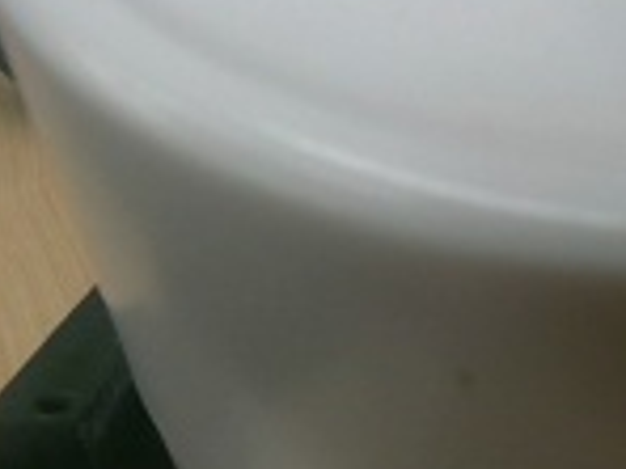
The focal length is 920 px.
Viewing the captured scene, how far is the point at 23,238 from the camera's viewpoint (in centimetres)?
26.7

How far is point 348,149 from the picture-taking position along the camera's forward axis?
0.134ft

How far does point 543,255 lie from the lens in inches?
1.53

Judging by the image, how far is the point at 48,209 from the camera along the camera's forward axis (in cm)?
27.3

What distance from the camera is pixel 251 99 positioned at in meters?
0.043

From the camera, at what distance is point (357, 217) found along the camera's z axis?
0.041 meters

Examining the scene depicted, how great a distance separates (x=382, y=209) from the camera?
0.040 m

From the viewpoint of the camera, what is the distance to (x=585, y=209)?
0.126 ft
